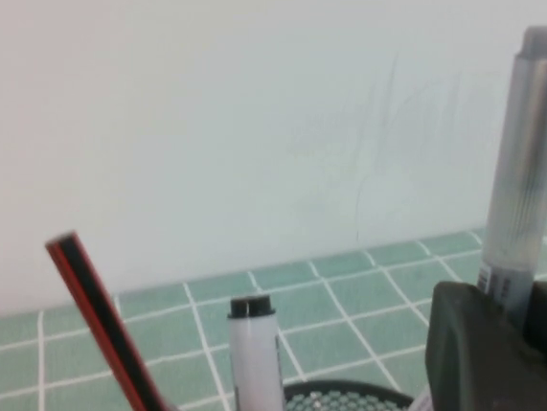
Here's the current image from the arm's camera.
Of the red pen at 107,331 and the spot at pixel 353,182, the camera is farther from the spot at pixel 353,182.
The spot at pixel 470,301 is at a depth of 10 cm.
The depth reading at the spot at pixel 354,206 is 51 cm.
